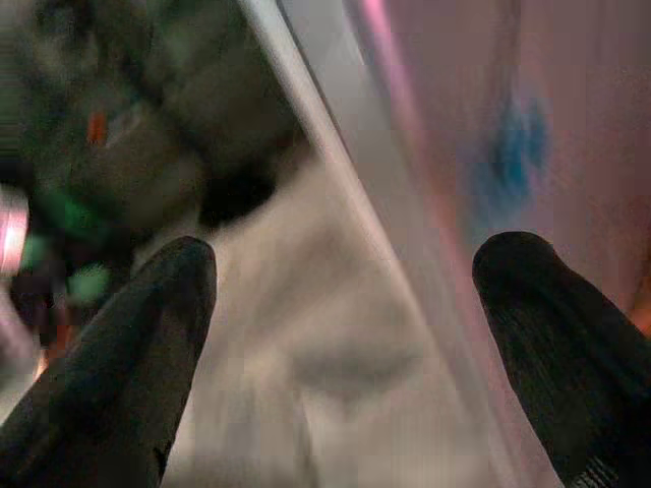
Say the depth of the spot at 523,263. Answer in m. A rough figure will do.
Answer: About 0.08 m from the camera.
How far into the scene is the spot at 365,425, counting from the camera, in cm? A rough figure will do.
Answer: The depth is 86 cm.
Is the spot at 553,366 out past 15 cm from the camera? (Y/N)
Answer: N
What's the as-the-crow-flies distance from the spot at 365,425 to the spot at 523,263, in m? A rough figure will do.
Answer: Just about 0.87 m.
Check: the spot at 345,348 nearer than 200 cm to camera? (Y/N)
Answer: Y
